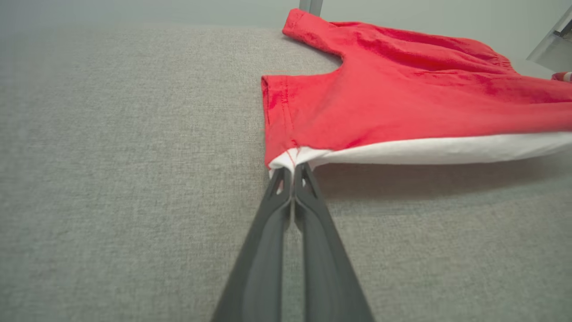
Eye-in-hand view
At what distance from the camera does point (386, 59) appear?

27.3 cm

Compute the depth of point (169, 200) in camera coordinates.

12.8 cm

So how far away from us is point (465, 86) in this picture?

24.0 cm

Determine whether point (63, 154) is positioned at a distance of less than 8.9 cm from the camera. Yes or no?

no

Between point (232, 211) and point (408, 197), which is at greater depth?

point (408, 197)

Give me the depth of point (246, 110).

18.5 cm

